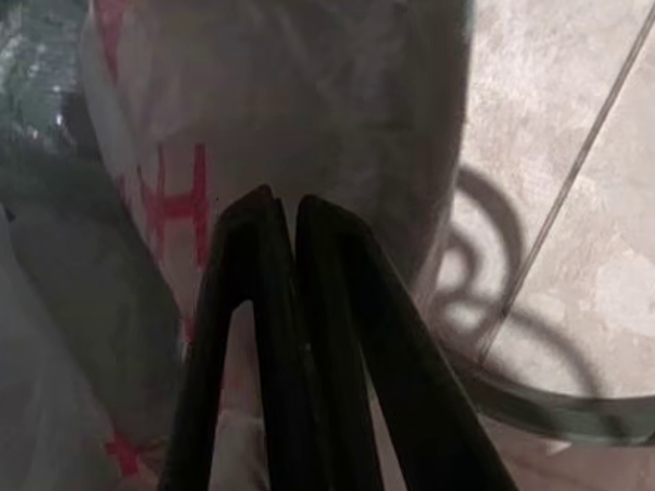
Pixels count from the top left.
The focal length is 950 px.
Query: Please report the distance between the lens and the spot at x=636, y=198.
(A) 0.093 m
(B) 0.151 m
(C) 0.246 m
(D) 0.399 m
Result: (D) 0.399 m
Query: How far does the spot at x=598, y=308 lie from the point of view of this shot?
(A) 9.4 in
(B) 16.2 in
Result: (B) 16.2 in
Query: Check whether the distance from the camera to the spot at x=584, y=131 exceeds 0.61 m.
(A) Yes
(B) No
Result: (B) No
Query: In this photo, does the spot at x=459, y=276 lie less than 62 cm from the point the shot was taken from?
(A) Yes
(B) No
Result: (A) Yes
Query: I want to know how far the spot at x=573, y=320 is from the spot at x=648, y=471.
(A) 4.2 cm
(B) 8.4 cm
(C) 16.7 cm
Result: (B) 8.4 cm
